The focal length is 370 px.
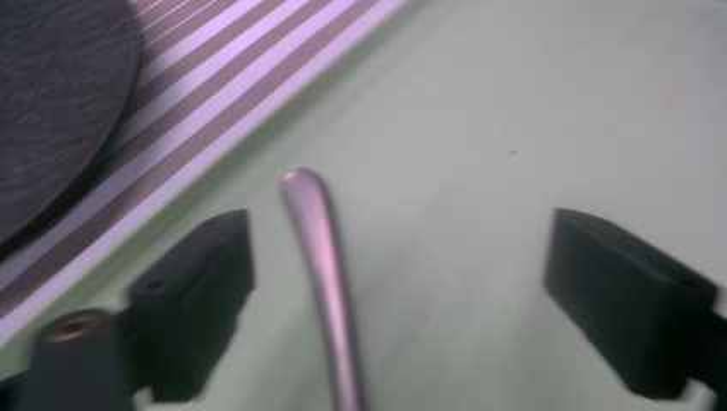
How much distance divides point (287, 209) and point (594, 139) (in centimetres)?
14.3

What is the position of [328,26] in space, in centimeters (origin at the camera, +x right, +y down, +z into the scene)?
(-2.0, -10.1, 20.8)

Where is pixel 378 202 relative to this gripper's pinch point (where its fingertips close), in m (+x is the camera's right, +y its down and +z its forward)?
(-0.004, -0.009, 0.044)

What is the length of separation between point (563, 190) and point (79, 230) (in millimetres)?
208

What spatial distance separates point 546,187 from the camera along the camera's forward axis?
0.528 ft

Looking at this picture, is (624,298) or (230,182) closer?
(624,298)

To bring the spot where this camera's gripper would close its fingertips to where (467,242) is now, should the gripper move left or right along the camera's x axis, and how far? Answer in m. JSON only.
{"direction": "right", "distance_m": 0.032}

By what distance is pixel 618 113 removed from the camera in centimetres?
17.8

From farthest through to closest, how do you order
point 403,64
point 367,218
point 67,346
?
point 403,64 > point 367,218 > point 67,346

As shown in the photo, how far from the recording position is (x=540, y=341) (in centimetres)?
13.4

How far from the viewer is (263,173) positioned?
163mm

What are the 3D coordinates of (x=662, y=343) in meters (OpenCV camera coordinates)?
(0.051, 0.023, 0.063)

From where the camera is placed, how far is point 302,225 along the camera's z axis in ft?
0.503

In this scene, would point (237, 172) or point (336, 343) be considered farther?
point (237, 172)

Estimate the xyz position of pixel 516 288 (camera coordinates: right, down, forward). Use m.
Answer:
(0.059, 0.032, 0.142)

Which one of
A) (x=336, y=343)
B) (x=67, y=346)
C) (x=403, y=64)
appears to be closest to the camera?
(x=67, y=346)

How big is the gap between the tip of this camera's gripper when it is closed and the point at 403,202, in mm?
46

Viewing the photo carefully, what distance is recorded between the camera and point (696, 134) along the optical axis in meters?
0.173

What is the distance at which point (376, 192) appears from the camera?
160 millimetres

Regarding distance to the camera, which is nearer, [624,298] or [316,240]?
[624,298]

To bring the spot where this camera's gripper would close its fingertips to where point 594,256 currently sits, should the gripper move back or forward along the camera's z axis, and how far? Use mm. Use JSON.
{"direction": "back", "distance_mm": 36}

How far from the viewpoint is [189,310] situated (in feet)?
0.201

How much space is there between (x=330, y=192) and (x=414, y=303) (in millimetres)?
58

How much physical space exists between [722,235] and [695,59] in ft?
0.339

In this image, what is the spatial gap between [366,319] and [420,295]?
23 millimetres

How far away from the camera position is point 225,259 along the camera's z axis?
0.246 ft

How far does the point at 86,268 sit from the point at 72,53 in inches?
4.58
